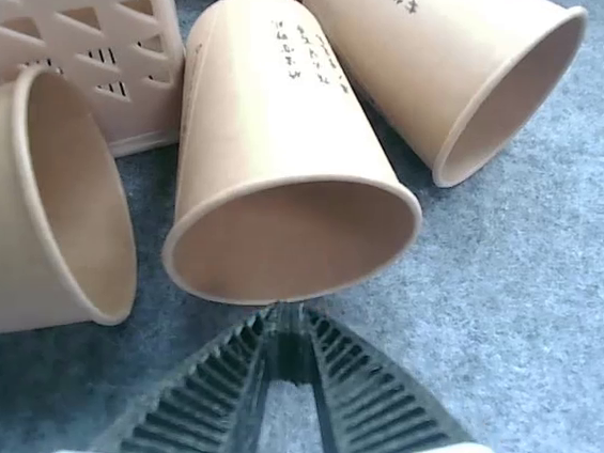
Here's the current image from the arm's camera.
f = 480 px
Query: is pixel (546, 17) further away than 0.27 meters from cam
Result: no
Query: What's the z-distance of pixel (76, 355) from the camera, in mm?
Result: roughly 158 millimeters
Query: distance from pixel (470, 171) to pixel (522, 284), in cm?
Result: roughly 4.9 centimeters
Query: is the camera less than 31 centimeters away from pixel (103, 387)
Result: yes
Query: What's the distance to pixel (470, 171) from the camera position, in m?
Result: roughly 0.193 meters
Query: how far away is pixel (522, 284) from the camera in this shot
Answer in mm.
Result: roughly 181 millimeters
